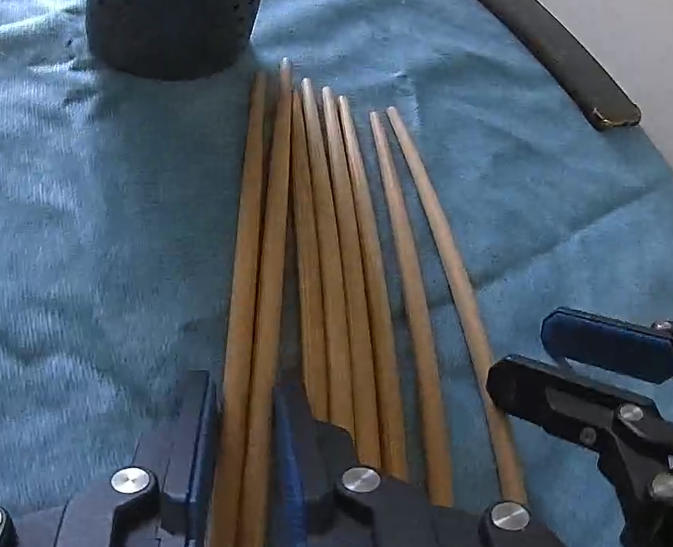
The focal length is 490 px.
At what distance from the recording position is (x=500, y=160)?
22.8 centimetres

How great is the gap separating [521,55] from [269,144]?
0.233 meters

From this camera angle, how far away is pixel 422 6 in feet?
0.949

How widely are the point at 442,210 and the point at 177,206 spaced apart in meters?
0.105

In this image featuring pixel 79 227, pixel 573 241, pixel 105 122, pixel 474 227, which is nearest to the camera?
pixel 79 227

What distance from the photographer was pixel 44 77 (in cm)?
15.8

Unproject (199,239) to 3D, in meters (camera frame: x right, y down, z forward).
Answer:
(-0.043, -0.011, 0.149)

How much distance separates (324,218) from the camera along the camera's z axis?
0.538ft

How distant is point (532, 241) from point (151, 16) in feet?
0.599

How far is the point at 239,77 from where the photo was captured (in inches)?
7.60

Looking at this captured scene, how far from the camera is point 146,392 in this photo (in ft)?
0.398

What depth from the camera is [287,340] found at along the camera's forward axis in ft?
0.471

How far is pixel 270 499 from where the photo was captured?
118 millimetres

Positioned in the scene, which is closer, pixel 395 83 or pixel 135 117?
pixel 135 117

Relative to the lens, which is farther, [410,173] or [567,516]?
[410,173]

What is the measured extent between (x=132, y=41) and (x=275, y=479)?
0.533 feet

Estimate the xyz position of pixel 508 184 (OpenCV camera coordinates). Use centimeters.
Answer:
(8.4, -4.2, 22.1)

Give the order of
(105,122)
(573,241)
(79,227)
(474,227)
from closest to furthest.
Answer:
(79,227) → (105,122) → (474,227) → (573,241)

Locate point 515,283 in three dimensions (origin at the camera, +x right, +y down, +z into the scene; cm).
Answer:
(7.4, 0.4, 19.0)

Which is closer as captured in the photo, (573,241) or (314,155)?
(314,155)

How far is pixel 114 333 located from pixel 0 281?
0.040 meters

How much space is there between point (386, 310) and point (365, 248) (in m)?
0.024

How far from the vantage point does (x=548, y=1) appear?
0.497 meters
